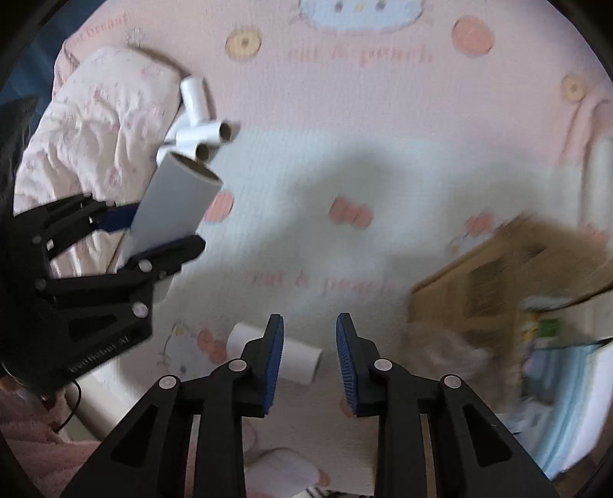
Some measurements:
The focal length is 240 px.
Input: Tell me the distance between the spot at (328, 164) and the white roll at (295, 358).
Output: ~252 mm
Input: How far does the camera sit from the white roll at (295, 358)?
Output: ~210 mm
Input: Need depth of the spot at (328, 164) from the camera.
Output: ~313 mm
Input: Looking at this photo, what's the depth of the spot at (218, 353)?
Output: ~257 mm
Input: From the camera's point of view, is the spot at (233, 375) or the spot at (340, 278) farther away?
Output: the spot at (340, 278)
Input: From this vantage point, how far off is the spot at (218, 210)?
Output: ~307 mm
